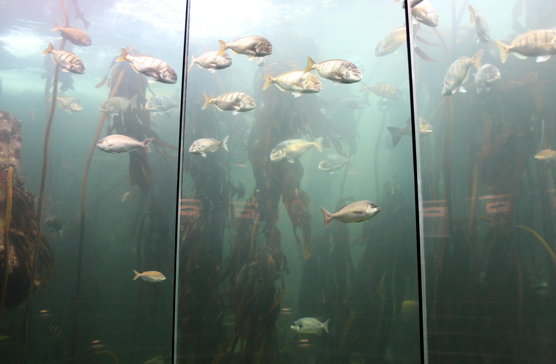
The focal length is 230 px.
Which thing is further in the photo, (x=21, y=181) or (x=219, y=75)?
(x=219, y=75)

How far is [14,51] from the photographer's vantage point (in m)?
9.36

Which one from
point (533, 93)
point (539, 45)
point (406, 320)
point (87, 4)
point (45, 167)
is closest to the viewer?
point (539, 45)

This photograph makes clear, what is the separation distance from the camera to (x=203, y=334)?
452cm

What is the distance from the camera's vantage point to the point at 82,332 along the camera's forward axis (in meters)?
5.78

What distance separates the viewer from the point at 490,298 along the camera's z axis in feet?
12.7

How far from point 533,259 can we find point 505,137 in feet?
8.07

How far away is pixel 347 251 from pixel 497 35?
886 cm

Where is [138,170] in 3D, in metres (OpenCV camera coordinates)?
(-2.78, -0.22, 4.64)

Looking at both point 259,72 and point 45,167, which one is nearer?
point 45,167

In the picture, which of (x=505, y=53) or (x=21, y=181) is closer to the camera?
(x=505, y=53)

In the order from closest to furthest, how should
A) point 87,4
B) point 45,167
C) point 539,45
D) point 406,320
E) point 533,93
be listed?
1. point 539,45
2. point 45,167
3. point 533,93
4. point 406,320
5. point 87,4

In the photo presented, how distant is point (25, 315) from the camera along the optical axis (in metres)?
3.42

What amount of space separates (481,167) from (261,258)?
424cm

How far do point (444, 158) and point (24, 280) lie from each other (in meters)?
7.59

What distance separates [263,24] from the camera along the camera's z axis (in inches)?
302

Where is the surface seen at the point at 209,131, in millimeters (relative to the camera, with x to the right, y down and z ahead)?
(-1673, -1215, 5637)

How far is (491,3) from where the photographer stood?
10.6 m

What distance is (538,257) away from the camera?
4.45 metres

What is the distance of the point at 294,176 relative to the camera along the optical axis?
463 cm

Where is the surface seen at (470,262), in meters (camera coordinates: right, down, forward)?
(3.32, 1.39, 4.00)

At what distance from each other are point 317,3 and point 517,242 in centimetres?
771

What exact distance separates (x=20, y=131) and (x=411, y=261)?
8.46 meters
